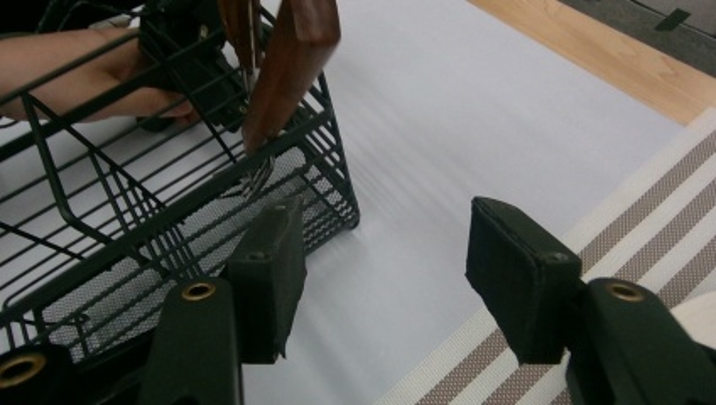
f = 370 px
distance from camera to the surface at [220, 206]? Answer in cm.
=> That's 28.2 centimeters.
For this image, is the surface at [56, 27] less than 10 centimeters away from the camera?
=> No
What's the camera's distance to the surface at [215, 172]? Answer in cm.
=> 29.6 centimeters, roughly.
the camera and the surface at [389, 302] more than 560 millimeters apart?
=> No
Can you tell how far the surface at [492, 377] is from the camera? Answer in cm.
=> The camera is 20.9 centimeters from the surface at [492, 377].
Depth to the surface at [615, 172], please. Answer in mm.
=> It's roughly 263 millimeters from the lens.
